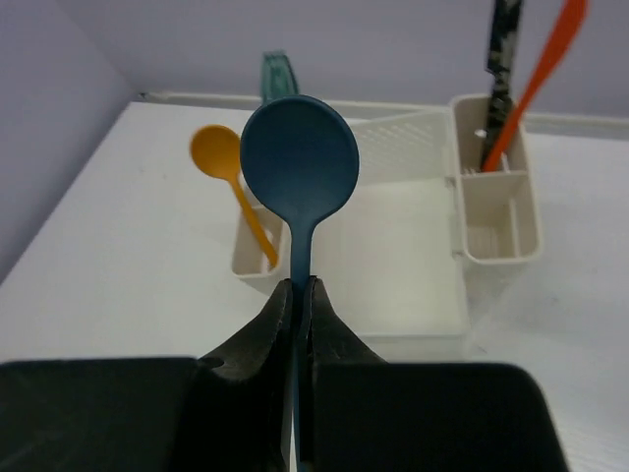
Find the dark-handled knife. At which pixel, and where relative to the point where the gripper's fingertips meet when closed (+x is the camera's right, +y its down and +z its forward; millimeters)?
(506, 39), offset (124, -143, 90)

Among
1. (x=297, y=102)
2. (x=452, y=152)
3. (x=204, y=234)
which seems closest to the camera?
(x=297, y=102)

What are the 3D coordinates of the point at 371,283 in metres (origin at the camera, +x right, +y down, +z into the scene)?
(0.055, 0.044, 0.385)

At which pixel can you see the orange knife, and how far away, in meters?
(550, 59), 0.222 meters

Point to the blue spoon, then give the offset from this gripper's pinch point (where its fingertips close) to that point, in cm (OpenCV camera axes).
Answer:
[301,158], offset (0.0, -4.6, -1.9)

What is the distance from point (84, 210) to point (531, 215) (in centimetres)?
60.0

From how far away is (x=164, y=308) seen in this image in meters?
0.45

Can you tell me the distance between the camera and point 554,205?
37.1cm

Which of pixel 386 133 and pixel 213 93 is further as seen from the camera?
pixel 213 93

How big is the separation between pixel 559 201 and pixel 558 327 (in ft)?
0.42

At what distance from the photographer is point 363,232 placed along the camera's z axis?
16.43 inches

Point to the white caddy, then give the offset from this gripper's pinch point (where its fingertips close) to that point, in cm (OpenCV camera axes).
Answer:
(403, 256), offset (9.1, -0.2, 23.7)

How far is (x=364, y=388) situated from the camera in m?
0.03

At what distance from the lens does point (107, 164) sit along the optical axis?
62.7 cm

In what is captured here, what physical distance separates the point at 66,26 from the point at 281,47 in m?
0.37

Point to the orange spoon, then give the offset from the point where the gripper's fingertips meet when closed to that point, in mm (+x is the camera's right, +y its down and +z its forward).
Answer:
[221, 152], offset (-67, -85, 148)

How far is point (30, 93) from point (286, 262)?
0.55 meters

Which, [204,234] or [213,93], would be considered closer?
[204,234]

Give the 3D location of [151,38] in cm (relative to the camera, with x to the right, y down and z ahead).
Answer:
(-24.8, -30.1, 58.0)

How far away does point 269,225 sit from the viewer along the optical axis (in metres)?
0.34

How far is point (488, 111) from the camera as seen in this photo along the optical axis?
0.27 m

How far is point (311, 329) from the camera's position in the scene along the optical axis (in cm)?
9.5
